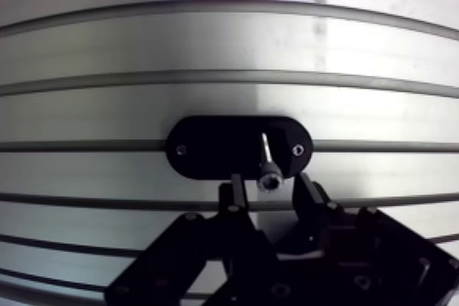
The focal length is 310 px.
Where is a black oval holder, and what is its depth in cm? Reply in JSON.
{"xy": [213, 148], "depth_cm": 21.7}
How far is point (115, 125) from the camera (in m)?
0.223
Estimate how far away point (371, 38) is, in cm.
19.7
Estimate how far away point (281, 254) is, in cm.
24.6
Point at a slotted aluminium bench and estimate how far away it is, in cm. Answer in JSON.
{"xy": [75, 106], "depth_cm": 21.9}
